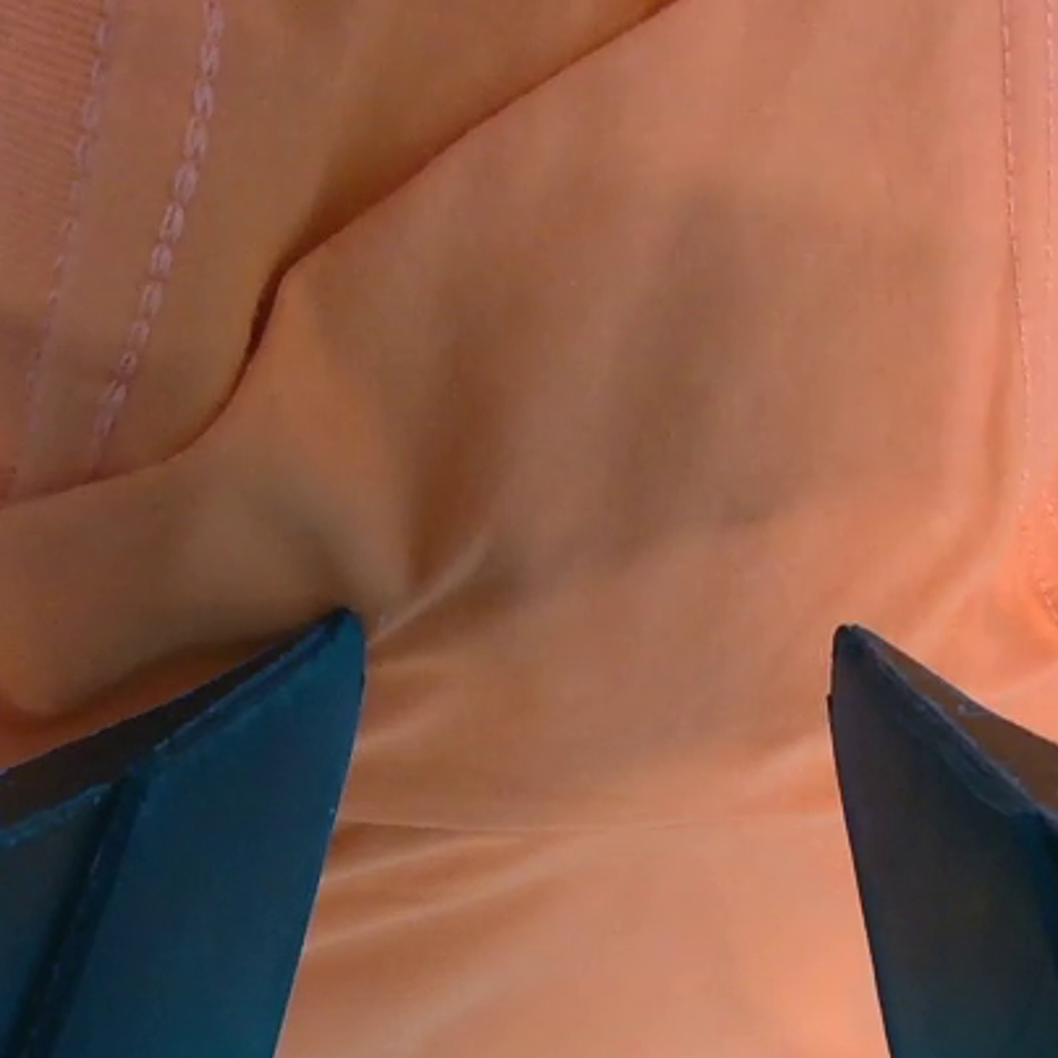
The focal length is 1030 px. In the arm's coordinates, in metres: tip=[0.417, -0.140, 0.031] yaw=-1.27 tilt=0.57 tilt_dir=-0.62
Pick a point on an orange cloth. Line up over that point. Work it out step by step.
Orange cloth: at (619, 291)
Where the gripper would land: (551, 593)
Offset right in the picture ≈ 0.013 m
Offset up in the picture ≈ 0.045 m
Picture right, in the arm's axes = (cos(yaw), sin(yaw)) = (cos(-1.27), sin(-1.27)) = (0.296, -0.955)
Picture up, in the arm's axes = (-sin(yaw), cos(yaw)) = (0.955, 0.296)
Move = offset right × picture right + offset up × picture up = 0.013 × (0.296, -0.955) + 0.045 × (0.955, 0.296) = (0.047, 0.001) m
Target = tip + move = (0.417, -0.140) + (0.047, 0.001) = (0.464, -0.139) m
Length of the move = √(0.047² + 0.001²) = 0.047 m
Lined up to begin with (within 0.02 m)? 0.047 ≥ 0.02, so no
